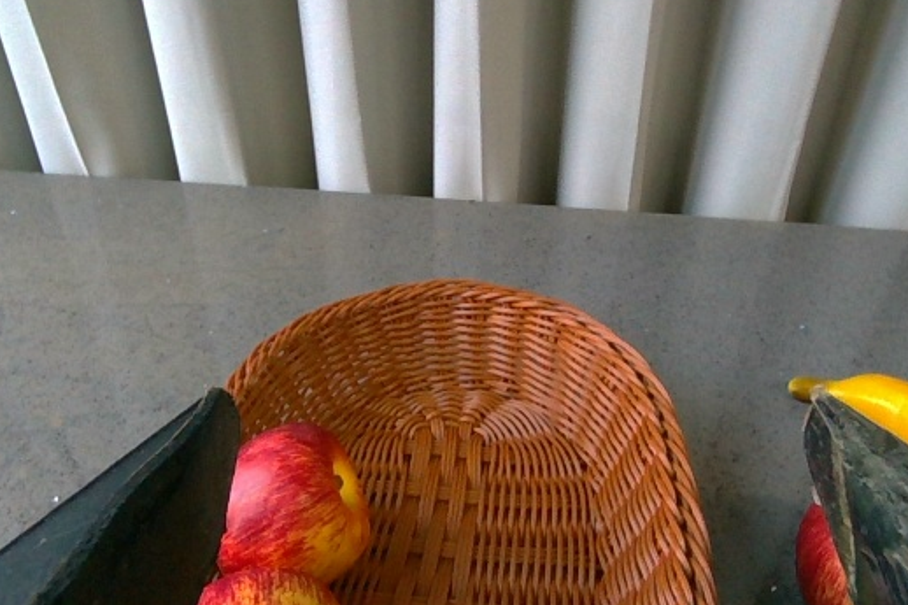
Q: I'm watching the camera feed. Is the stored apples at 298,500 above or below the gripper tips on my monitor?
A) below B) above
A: A
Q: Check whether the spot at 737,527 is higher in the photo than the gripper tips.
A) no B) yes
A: A
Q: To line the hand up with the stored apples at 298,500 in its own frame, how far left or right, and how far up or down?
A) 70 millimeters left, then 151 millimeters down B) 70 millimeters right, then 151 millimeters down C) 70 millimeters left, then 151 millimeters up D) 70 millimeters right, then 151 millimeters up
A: A
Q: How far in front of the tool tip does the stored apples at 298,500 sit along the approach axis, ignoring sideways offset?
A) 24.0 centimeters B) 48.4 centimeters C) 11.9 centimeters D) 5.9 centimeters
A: C
